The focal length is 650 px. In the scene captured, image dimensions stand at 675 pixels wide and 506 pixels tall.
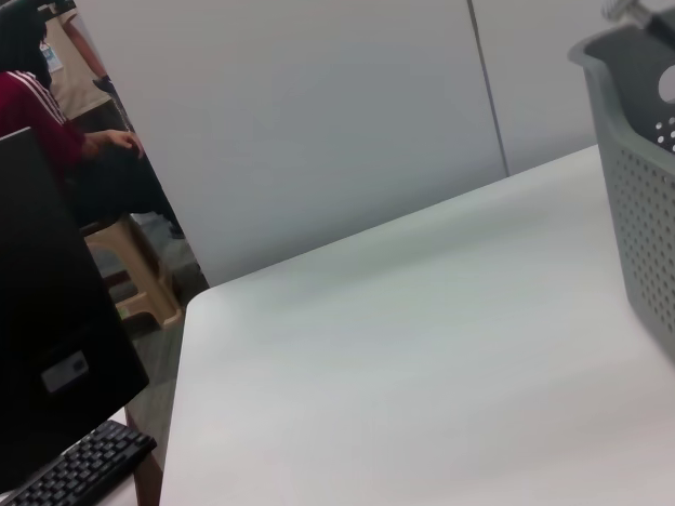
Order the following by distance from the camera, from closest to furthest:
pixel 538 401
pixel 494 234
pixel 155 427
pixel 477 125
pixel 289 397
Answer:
pixel 538 401 → pixel 289 397 → pixel 494 234 → pixel 477 125 → pixel 155 427

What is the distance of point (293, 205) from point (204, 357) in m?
0.229

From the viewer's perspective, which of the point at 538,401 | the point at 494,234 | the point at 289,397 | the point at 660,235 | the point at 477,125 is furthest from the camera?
the point at 477,125

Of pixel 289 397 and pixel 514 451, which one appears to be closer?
pixel 514 451

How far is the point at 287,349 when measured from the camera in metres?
0.587

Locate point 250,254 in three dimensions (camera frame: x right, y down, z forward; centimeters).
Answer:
(-10.5, 0.2, 79.5)

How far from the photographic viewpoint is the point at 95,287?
2.476 ft

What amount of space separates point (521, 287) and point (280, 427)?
0.758ft

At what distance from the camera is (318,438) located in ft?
1.537

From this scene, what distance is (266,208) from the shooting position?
77.2 centimetres

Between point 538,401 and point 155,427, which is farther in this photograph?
point 155,427

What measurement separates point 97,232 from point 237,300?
1.651m

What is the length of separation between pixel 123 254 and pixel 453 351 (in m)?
1.917

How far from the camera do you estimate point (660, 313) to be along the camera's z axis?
1.333 feet

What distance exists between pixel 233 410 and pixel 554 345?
0.839 feet

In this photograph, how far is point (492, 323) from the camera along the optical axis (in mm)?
521

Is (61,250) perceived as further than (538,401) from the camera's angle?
Yes

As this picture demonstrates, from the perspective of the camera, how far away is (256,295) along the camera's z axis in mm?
702

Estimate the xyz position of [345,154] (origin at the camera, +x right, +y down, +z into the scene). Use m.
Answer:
(0.009, -0.114, 0.754)

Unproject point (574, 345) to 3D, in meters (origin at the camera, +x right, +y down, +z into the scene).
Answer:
(0.169, 0.066, 0.467)

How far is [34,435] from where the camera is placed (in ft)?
2.444

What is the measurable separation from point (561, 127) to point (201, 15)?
420mm

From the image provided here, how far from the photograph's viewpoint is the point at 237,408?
1.750 ft
